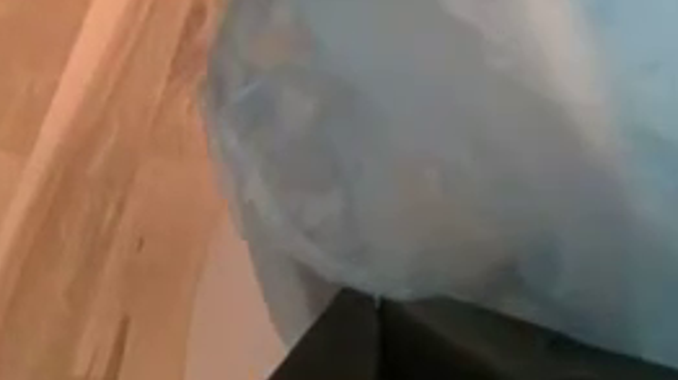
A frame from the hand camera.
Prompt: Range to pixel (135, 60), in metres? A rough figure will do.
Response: 0.38 metres, roughly.

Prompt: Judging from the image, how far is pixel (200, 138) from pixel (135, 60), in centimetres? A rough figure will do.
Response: Close to 5 centimetres.

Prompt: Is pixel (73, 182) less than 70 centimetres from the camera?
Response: Yes

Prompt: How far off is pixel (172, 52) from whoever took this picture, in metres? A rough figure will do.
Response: Somewhere near 0.39 metres.

